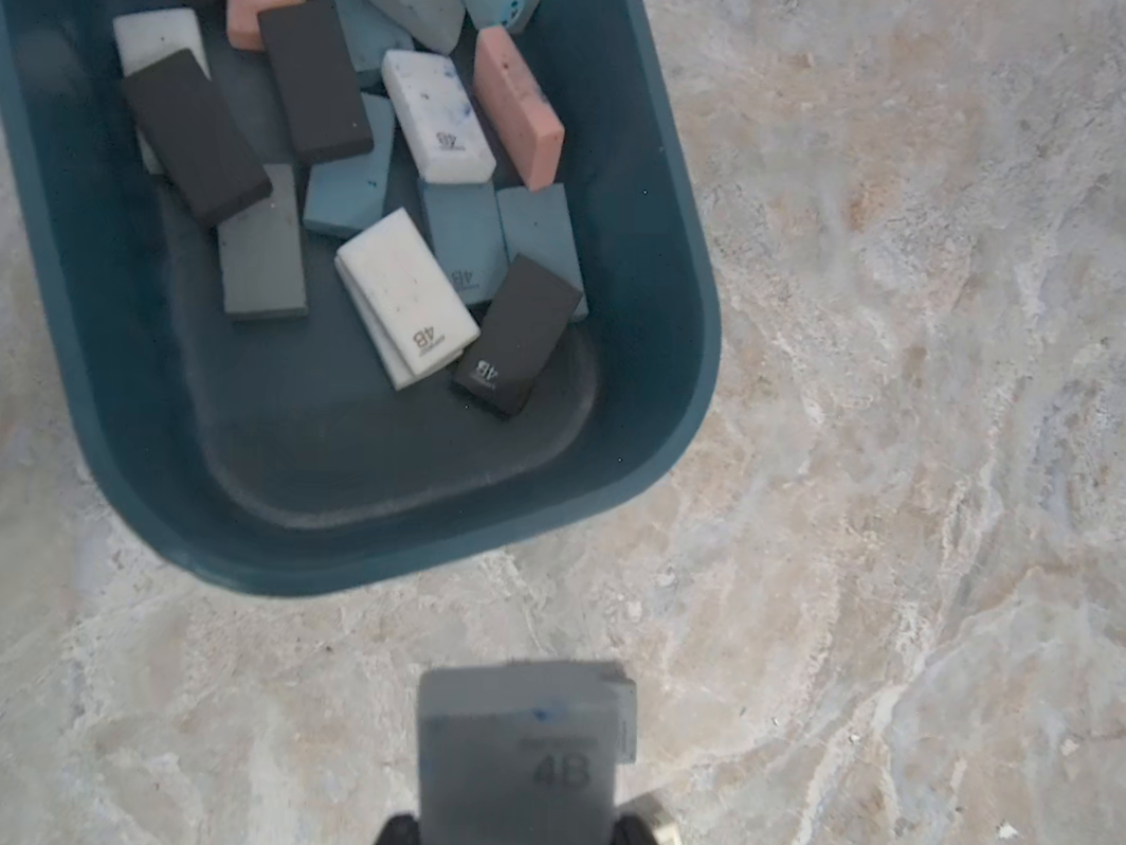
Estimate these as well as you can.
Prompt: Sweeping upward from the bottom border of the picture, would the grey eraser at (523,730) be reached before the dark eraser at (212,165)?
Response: Yes

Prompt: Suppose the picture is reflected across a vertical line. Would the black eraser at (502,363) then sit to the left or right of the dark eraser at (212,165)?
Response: Left

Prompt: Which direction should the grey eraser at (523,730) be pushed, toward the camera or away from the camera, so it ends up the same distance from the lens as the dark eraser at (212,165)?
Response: Away from the camera

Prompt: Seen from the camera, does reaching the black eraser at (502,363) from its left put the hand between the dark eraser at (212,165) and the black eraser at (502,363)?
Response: Yes

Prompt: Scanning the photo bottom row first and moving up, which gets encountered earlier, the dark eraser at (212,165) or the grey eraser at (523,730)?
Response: The grey eraser

